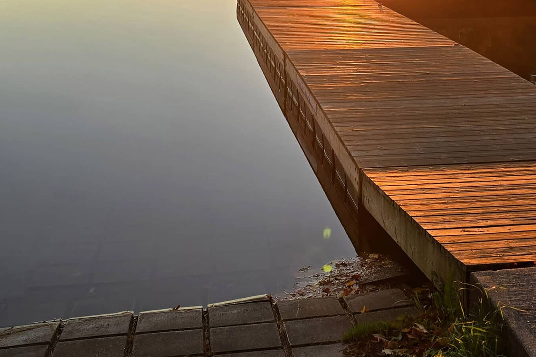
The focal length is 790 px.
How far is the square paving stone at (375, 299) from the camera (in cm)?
322.9
